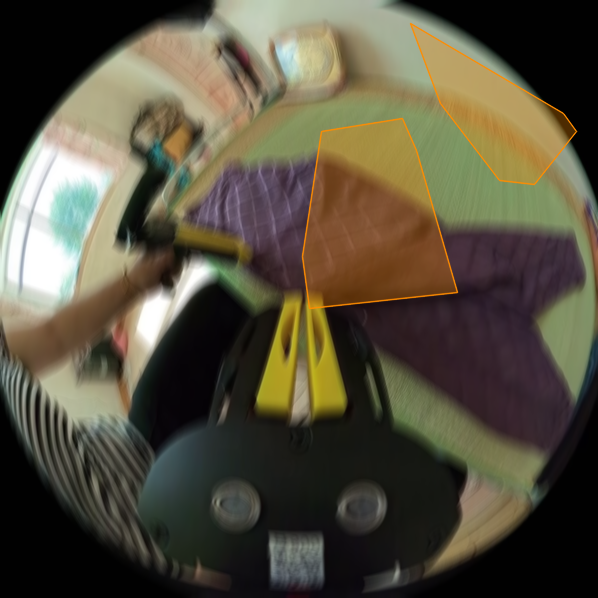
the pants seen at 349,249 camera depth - 19.6 centimetres.
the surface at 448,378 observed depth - 13.0 centimetres.
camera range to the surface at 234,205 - 28.5 centimetres.
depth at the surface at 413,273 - 15.5 centimetres.
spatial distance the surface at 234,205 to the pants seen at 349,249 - 23.7 centimetres.
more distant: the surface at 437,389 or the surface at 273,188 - The surface at 273,188.
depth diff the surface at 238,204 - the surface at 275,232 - 3.7 centimetres.
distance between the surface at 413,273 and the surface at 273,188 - 24.6 centimetres.
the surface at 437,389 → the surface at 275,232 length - 28.5 centimetres.
